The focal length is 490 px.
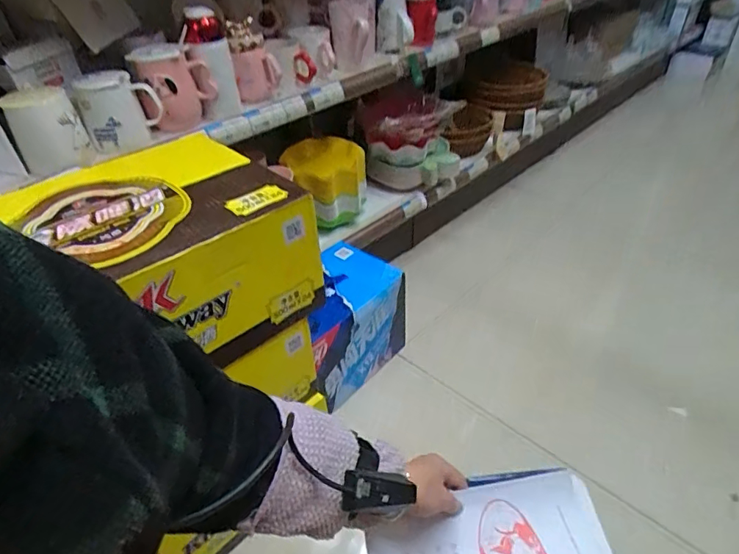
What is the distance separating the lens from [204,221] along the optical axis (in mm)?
571

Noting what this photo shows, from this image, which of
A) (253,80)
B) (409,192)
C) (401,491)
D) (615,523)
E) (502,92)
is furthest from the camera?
(502,92)

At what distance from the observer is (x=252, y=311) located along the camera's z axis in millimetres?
587

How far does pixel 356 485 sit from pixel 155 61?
2.374 ft

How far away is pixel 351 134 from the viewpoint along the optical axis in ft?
4.320

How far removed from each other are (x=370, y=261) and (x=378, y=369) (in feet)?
0.734

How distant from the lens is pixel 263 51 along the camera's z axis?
90.7 cm

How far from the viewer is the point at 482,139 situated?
1.474 metres

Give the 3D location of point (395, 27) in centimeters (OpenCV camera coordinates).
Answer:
(6.6, -63.0, 124.1)

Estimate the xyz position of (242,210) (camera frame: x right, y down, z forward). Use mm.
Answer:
(-143, -74, 550)

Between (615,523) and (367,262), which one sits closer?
(615,523)

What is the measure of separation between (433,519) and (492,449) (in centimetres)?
35.6

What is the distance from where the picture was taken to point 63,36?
0.783m

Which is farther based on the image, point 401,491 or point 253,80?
point 253,80

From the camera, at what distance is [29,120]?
684mm

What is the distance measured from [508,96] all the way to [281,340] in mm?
1337

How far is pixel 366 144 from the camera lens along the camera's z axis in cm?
128.1

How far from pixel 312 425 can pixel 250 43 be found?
2.468 ft

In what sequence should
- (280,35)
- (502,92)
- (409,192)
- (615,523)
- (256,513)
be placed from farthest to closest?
(502,92), (409,192), (280,35), (615,523), (256,513)

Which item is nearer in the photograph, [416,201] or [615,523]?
[615,523]

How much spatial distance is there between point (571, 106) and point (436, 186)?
2.927ft

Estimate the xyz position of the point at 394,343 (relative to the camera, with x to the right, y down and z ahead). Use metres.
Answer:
(0.053, 0.143, 1.055)

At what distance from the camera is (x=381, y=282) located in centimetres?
90.2
